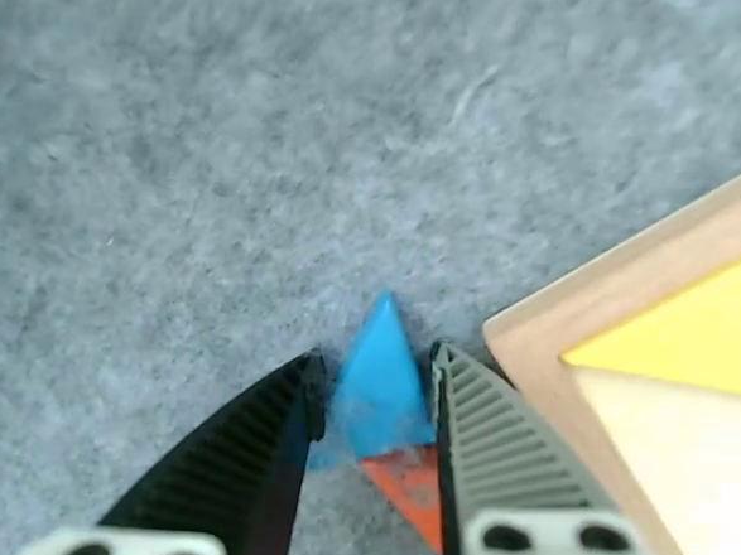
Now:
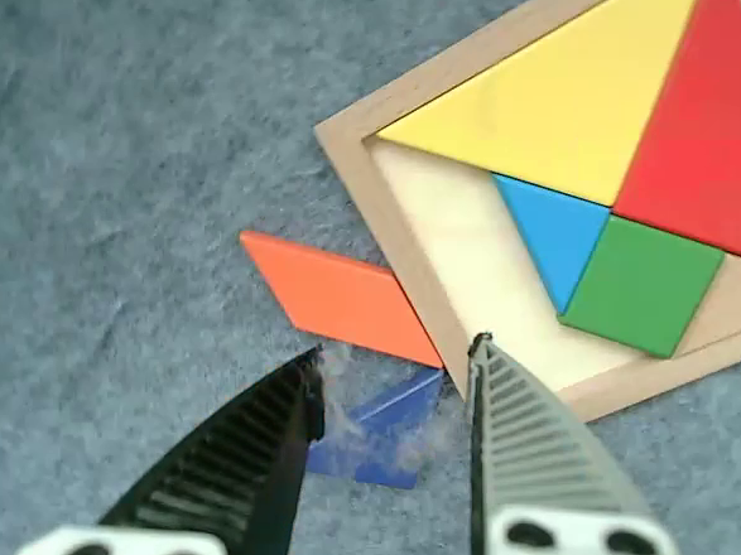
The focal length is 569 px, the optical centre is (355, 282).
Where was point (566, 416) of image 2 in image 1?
on the gripper
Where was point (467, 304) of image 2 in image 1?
[686, 514]
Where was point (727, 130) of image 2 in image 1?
out of view
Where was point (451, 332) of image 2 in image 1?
out of view
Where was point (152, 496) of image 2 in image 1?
on the gripper
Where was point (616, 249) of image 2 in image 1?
out of view
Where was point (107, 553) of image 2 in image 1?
on the gripper
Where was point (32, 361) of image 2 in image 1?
out of view
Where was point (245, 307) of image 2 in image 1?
[381, 538]
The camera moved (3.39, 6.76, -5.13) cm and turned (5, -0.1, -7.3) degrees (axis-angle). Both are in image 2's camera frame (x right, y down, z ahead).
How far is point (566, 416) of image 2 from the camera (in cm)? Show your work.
Same point in image 1: it moves with the camera, so can't triangulate
Estimated depth ~ 9.8 cm
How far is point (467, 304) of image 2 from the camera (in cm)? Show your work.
Same point in image 1: (686, 514)
Lens distortion: small
With the camera's turn undone = (686, 514) rotated by (-5, 0.1, 7.3) degrees = (665, 617)
Shift in y = 617 - 304 = 313 px
Pixels from centre = 617 - 282 = 335 px
Depth = (focal length * move down - pixels from centre * move ahead) / shift = (569 * 6.76 - 335 * (-5.13)) / 313 = (3846.44 - (-1718.55)) / 313 = 5564.99 / 313 = 17.8 cm
